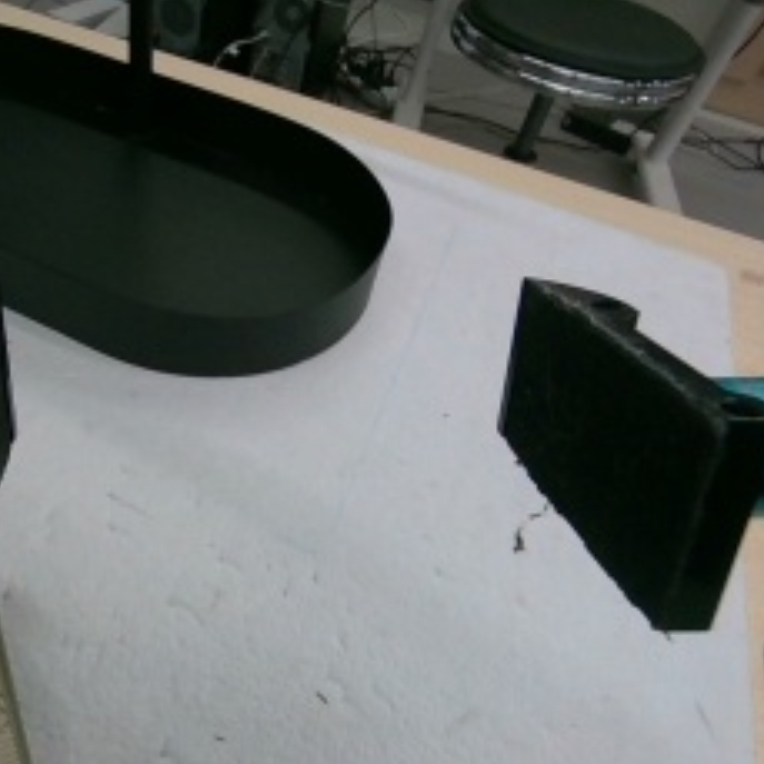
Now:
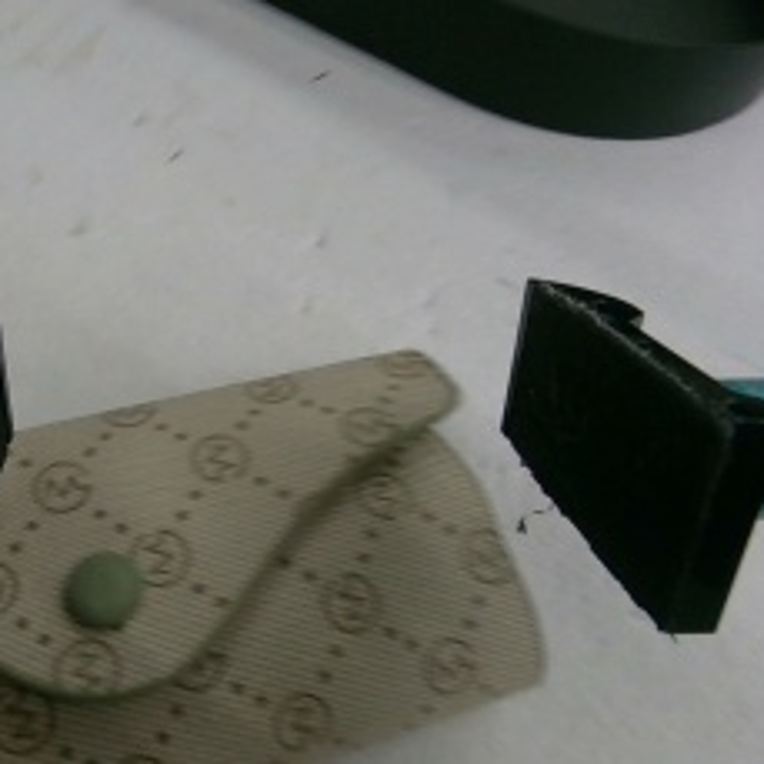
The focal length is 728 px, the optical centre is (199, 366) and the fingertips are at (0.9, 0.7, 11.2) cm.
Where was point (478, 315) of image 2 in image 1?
[86, 523]
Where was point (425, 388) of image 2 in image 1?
out of view
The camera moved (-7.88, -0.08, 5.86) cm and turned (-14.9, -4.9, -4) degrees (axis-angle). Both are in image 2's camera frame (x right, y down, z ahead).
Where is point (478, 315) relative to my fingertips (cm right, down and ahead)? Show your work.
Match in image 1: (86, 523)
Lens distortion: small
Corrected for the turn = (86, 523) rotated by (14.9, 4.9, 4) degrees = (147, 325)
Disparity in x = 147 - 478 = -331 px
Pixels from centre = 147 - 199 = -52 px
Depth = (focal length × move right - pixels from centre × move ahead) / disparity = (728 × (-7.88) - (-52) × 5.86) / (-331) = (-5736.64 - (-304.72)) / (-331) = -5431.92 / (-331) = 16.4 cm
Right of the camera = (x - centre x) × depth / focal length = (478 - 199) × 16.4 / 728 = 6.3 cm
Down from the camera = (y - centre y) × depth / focal length = (315 - 366) × 16.4 / 728 = -1.1 cm
From the fingertips = (right, down, depth) - fingertips = (6.3, -1.1, 16.4) - (0.9, 0.7, 11.2) = (5.4, -1.8, 5.2) cm
Would closing now pinch that exact spot? no
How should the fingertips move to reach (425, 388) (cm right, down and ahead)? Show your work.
Match in image 1: out of view, so can't triangulate
Depth by eye ≈ 12.0 cm
Right of the camera = (x - centre x) × depth / focal length = (425 - 199) × 12.0 / 728 = 3.7 cm
Down from the camera = (y - centre y) × depth / focal length = (388 - 366) × 12.0 / 728 = 0.4 cm
From the fingertips = (right, down, depth) - fingertips = (3.7, 0.4, 12.0) - (0.9, 0.7, 11.2) = (2.8, -0.3, 0.8) cm
Would closing now pinch that exact spot? maybe
